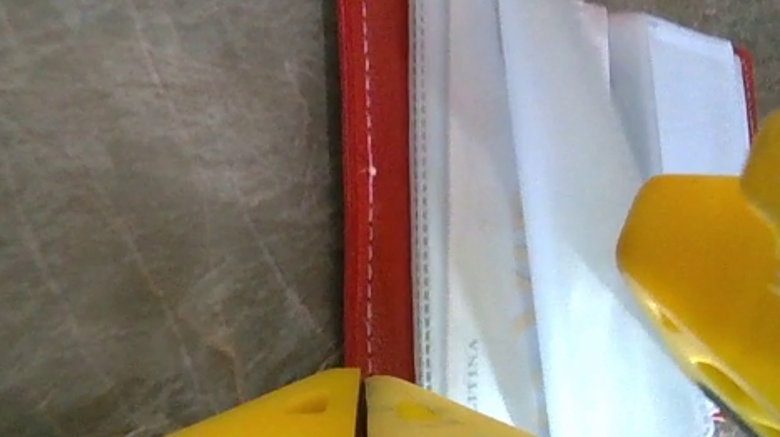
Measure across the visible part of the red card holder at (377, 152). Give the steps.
Physical size ≈ 1.1 cm
Edges: (343, 152), (409, 152)
Size in pixels = 409 - 343 = 66 px
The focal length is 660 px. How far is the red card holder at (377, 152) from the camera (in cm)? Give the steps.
Depth = focal length × physical size / size in pixels = 660 × 1.1 / 66 = 11.0 cm
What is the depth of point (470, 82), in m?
0.114
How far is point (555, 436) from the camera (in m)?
0.118
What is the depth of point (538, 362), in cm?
11.9
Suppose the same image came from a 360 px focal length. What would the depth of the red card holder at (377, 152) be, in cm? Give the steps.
Depth = focal length × physical size / size in pixels = 360 × 1.1 / 66 = 6.0 cm
